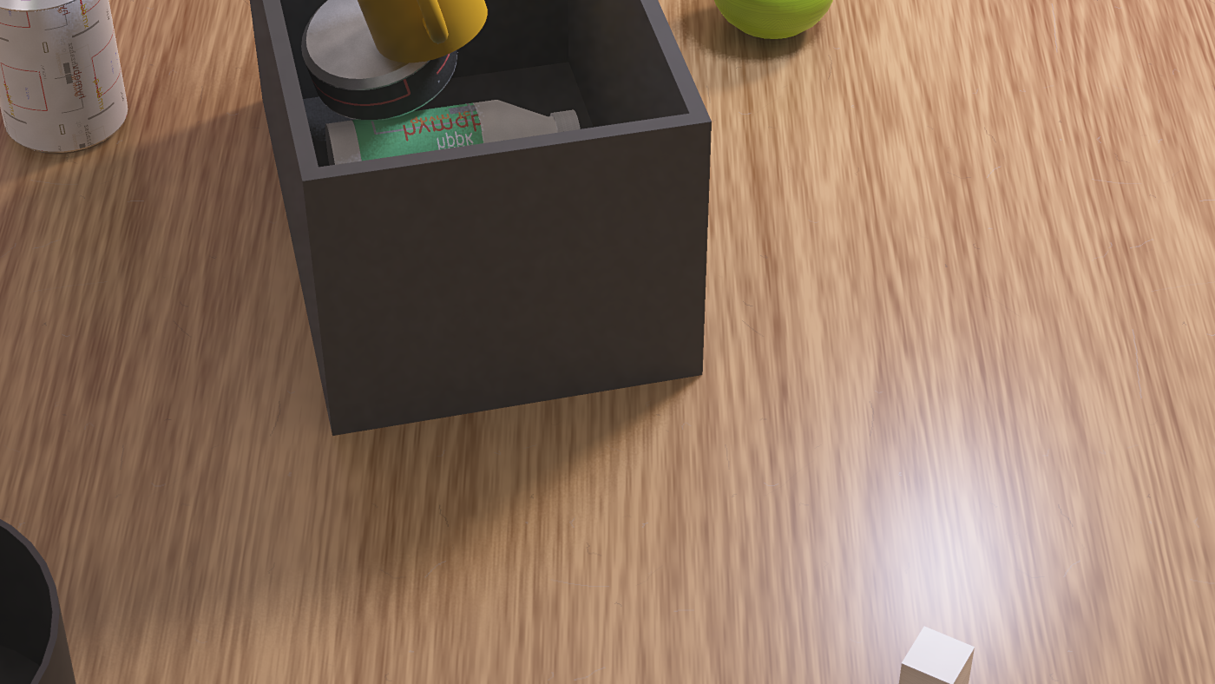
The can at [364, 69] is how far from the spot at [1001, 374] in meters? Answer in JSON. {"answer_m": 0.39}
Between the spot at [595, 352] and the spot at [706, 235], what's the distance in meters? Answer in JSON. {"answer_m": 0.09}
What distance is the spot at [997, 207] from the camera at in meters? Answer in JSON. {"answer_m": 1.34}
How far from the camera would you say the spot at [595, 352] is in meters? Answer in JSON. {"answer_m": 1.20}
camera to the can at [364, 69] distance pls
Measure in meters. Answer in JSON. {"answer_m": 1.28}
